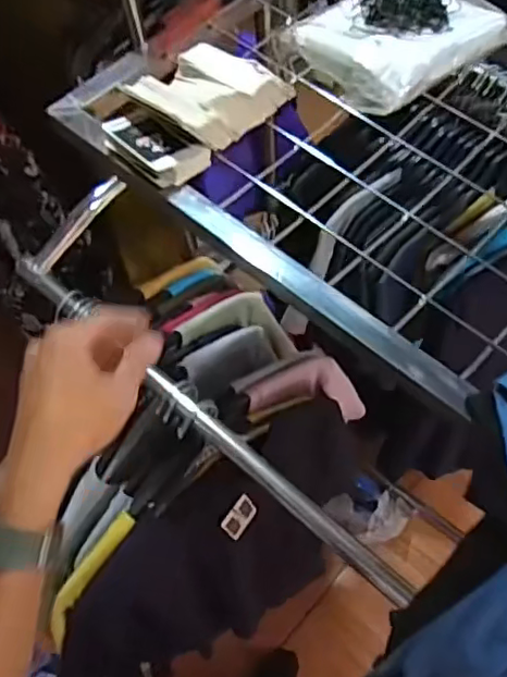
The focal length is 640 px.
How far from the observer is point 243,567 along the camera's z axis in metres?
1.009

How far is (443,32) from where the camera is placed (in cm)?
61.9

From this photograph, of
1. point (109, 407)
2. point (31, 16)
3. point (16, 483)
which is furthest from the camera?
point (31, 16)

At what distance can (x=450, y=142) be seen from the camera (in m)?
0.940

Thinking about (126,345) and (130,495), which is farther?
(130,495)

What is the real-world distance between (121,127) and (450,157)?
20.96 inches

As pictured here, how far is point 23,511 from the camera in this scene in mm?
404

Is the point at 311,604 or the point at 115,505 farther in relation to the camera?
the point at 311,604

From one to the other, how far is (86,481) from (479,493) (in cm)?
43.2

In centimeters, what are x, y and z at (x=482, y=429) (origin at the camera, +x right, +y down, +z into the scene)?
(16.3, 6.5, 44.3)

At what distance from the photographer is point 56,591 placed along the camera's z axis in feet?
2.222

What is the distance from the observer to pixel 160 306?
826mm

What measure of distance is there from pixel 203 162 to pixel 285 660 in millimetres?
1041

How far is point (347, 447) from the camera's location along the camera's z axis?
136.2cm

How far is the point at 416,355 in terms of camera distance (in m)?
0.487

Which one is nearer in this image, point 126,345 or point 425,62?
point 126,345

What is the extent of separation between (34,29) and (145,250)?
1.318 ft

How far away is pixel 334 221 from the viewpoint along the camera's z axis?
95.4cm

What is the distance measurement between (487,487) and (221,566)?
60.7 cm

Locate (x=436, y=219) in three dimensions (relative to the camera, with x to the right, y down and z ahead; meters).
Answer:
(0.265, -0.170, 0.931)

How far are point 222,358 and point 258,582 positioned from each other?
47.8 centimetres

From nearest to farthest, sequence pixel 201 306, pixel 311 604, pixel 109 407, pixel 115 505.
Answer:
pixel 109 407 → pixel 115 505 → pixel 201 306 → pixel 311 604

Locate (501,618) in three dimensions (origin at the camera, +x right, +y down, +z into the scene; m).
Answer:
(0.179, 0.203, 0.438)
